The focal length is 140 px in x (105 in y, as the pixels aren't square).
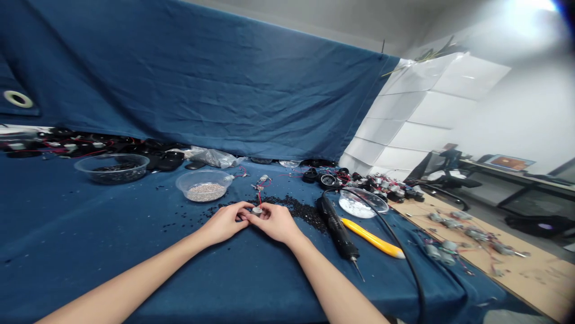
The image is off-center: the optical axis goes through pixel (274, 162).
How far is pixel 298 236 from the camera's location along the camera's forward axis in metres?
0.275

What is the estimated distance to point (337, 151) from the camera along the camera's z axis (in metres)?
0.753

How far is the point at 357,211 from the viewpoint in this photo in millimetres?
449

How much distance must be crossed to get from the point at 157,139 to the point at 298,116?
2.055ft

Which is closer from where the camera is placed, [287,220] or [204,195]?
[287,220]

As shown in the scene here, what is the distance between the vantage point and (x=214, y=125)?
2.037ft

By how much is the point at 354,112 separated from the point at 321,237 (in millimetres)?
665

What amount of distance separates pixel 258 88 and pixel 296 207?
0.596m

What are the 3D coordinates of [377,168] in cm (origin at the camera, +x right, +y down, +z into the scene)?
(45.8, 3.4, 63.9)

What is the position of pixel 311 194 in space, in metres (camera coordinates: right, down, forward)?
(0.136, 0.152, 0.517)

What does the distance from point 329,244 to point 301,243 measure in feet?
0.356

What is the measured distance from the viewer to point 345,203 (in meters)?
0.484

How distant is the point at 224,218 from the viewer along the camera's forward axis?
0.288 metres

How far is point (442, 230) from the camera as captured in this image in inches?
16.94

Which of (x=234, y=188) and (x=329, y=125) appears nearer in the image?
(x=234, y=188)

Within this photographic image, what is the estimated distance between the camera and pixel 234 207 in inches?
12.31

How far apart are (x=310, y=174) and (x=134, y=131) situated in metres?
0.772

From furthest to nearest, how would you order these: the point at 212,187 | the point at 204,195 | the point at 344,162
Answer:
the point at 344,162
the point at 212,187
the point at 204,195

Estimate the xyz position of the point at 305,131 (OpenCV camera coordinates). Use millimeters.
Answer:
(145, -193, 665)

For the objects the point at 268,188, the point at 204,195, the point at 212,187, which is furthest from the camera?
the point at 268,188

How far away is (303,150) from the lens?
68.7cm

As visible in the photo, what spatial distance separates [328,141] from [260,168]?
1.237 ft

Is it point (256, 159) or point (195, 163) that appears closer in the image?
point (195, 163)
